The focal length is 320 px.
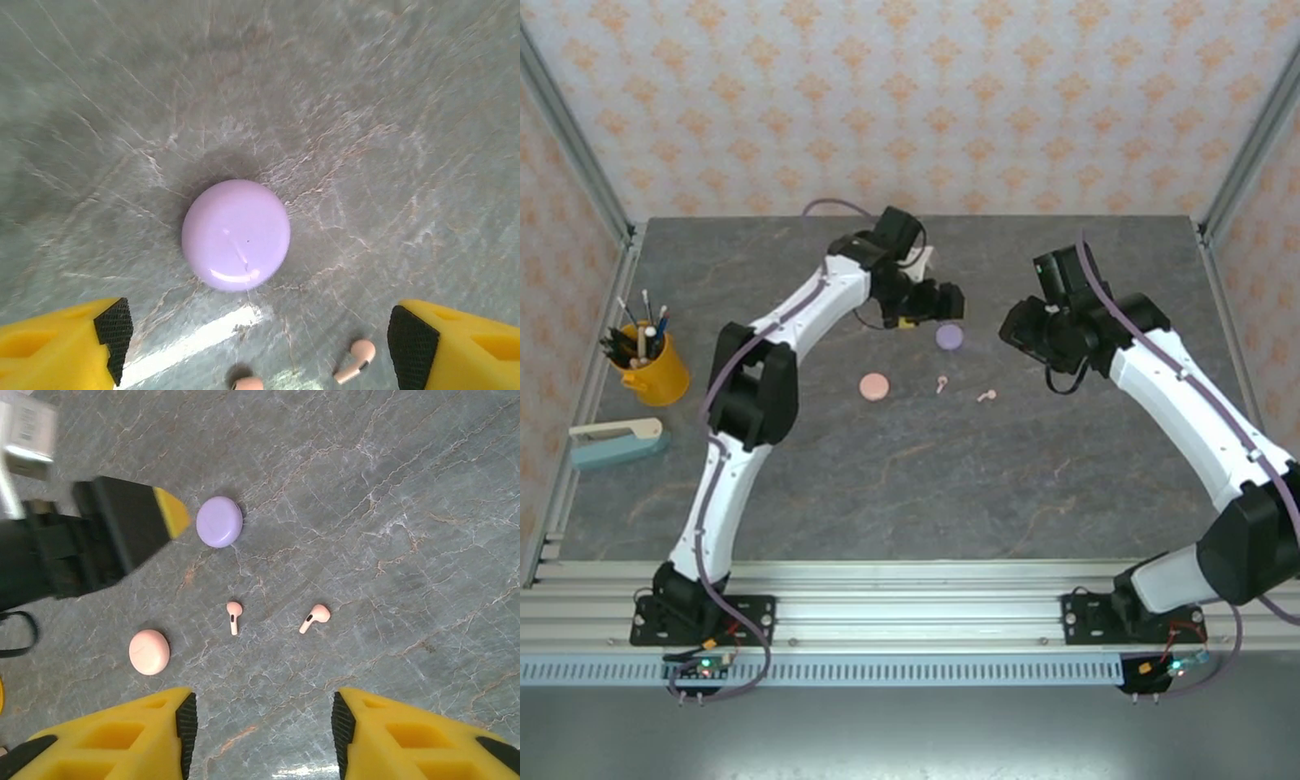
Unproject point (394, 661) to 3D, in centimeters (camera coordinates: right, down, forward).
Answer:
(10.7, 6.5, 25.7)

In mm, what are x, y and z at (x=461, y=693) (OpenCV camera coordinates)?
(150, 84, 238)

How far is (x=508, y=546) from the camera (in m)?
0.226

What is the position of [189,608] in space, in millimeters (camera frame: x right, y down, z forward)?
(-80, 29, 342)

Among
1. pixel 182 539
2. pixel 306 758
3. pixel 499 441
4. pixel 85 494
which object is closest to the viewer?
pixel 85 494

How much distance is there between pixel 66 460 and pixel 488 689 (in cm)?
53.3

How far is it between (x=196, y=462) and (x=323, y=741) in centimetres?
30.2

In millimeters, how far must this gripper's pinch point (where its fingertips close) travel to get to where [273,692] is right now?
220

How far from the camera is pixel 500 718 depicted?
8.97 inches

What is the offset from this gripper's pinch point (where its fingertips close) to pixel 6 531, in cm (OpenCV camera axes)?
(-13.2, -6.1, 6.7)

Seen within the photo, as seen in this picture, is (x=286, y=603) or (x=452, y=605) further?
(x=286, y=603)

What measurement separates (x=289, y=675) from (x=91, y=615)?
27.3 centimetres

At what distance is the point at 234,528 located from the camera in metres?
0.298

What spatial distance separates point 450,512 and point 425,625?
8.9cm

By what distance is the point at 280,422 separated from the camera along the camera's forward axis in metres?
0.298

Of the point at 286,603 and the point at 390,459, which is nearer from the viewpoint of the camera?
the point at 390,459

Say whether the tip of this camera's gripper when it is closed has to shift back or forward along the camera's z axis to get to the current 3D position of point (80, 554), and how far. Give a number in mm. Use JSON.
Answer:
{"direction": "forward", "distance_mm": 77}

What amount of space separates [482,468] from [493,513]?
3.4cm

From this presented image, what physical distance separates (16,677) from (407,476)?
58.4 cm

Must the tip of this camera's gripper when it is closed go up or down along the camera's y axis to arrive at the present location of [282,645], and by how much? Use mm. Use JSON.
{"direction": "down", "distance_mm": 24}

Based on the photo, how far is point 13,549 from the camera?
0.158 metres

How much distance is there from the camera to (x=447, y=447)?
0.241 meters

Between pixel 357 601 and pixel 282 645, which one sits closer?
pixel 357 601

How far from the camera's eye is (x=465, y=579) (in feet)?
0.777

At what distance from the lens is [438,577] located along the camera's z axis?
0.801 feet

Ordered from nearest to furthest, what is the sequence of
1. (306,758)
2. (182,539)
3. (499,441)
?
(499,441) < (306,758) < (182,539)

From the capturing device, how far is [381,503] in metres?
0.261
